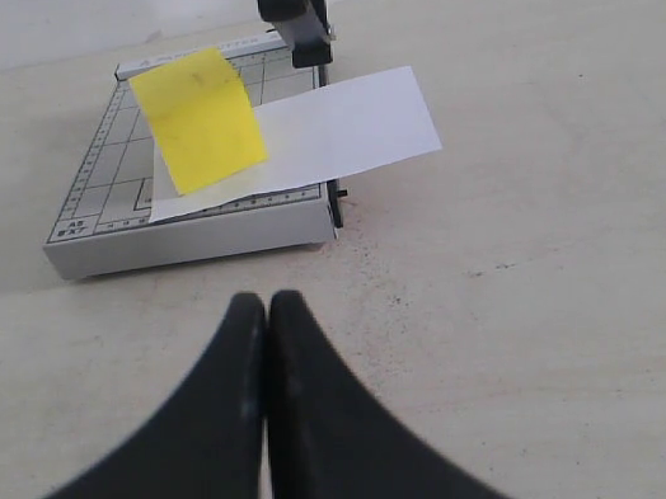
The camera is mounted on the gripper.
The true width of the paper located at (193, 100) is 60 millimetres.
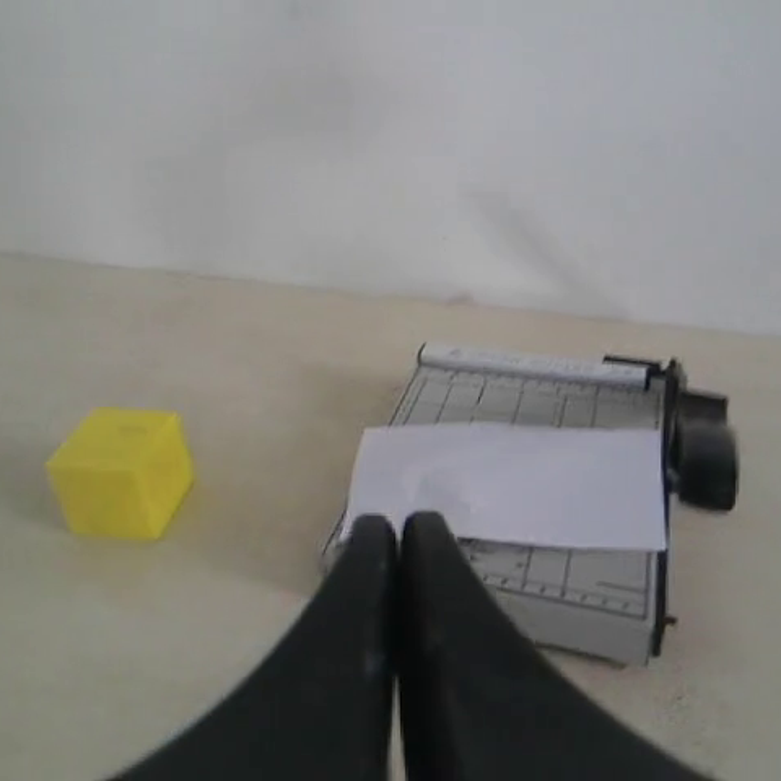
The true width of the cube is 92 millimetres.
